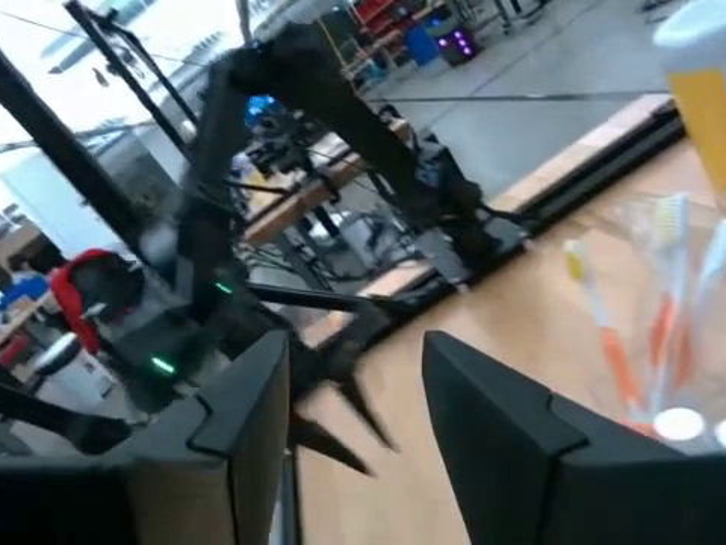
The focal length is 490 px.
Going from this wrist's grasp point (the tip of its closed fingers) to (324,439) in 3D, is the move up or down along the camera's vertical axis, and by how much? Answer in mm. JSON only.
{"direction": "down", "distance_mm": 118}

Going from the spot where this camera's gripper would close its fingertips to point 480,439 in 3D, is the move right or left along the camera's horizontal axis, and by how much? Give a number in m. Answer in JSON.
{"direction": "right", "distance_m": 0.019}

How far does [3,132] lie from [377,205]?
3.54 m

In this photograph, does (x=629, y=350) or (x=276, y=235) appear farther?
(x=276, y=235)

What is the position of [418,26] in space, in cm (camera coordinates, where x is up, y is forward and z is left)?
(294.1, 591.5, -64.9)

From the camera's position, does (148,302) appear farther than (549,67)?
No

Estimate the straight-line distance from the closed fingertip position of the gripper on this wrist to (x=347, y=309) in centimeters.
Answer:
58.7

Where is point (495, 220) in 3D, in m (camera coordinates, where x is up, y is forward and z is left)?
(0.076, 0.729, -0.189)

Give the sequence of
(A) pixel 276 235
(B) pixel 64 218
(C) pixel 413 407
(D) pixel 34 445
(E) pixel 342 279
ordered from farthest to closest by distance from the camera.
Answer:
(B) pixel 64 218, (D) pixel 34 445, (E) pixel 342 279, (A) pixel 276 235, (C) pixel 413 407

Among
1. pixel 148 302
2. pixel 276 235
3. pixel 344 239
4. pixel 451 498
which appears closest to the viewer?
pixel 148 302

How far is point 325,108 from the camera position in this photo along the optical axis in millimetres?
552

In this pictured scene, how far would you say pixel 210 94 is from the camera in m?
0.44

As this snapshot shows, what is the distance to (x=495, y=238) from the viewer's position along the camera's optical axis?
70.2cm

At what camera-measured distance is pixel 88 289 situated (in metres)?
3.26

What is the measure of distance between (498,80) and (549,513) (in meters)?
5.12

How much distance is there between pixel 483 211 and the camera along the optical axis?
0.70 meters

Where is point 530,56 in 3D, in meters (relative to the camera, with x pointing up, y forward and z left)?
(2.025, 4.741, -1.556)

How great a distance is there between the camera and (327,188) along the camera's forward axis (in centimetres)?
184.8

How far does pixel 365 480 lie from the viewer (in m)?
0.52

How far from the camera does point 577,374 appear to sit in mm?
475

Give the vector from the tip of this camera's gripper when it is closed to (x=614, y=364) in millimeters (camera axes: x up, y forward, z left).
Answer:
(-45, 244, -172)

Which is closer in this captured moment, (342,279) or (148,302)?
(148,302)

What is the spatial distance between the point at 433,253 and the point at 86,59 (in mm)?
4960

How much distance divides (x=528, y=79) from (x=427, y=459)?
14.250 feet

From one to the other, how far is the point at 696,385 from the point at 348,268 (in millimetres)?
2446

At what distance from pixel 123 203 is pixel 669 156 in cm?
70.4

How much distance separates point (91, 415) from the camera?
0.68 metres
